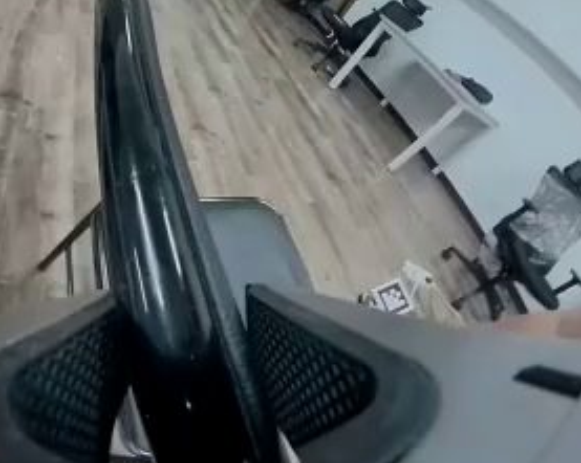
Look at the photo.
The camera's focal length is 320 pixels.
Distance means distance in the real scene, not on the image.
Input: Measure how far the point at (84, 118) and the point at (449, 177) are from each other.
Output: approximately 2.98 meters
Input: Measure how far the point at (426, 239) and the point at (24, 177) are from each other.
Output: approximately 2.20 meters
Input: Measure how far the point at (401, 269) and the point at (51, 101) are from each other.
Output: approximately 1.83 meters
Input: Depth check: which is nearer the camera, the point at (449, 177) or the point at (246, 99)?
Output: the point at (246, 99)
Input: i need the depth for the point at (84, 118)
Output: approximately 0.93 meters
